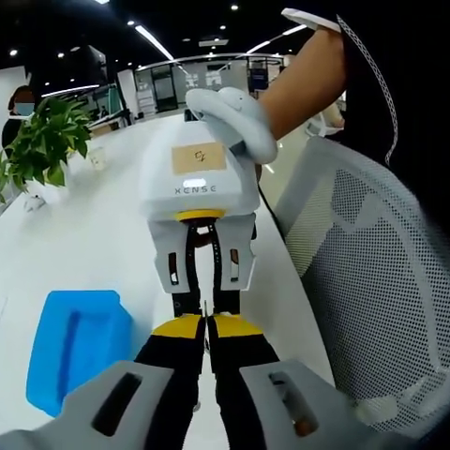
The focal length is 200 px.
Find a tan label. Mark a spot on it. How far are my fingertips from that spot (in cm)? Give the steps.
Where the fingertips would meet: at (211, 319), depth ~ 11.6 cm
Tan label: at (198, 157), depth ~ 8.8 cm
Ahead = object depth - fingertip depth = 8.8 - 11.6 = -2.8 cm
Right of the fingertips ~ -0.7 cm
Down from the fingertips ~ -9.1 cm
Straight-line distance = sqrt(ahead**2 + right**2 + down**2) = sqrt((-2.8)**2 + (-0.7)**2 + (-9.1)**2) = 9.5 cm
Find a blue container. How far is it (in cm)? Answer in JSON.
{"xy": [83, 330], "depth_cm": 20.6}
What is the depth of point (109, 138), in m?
1.22
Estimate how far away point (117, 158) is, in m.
0.74
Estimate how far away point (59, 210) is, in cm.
48.6
